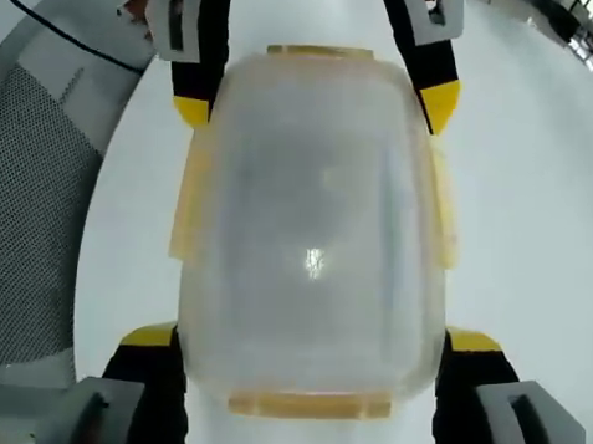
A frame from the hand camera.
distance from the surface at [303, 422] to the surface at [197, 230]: 5.5 in.
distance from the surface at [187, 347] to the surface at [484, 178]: 9.2 in.
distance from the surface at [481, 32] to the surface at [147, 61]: 18.4 in.
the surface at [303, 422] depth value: 5.4 in.
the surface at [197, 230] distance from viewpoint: 4.3 in.
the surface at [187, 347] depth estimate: 3.7 in.
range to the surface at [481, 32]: 9.5 in.
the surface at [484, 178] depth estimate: 7.0 in.
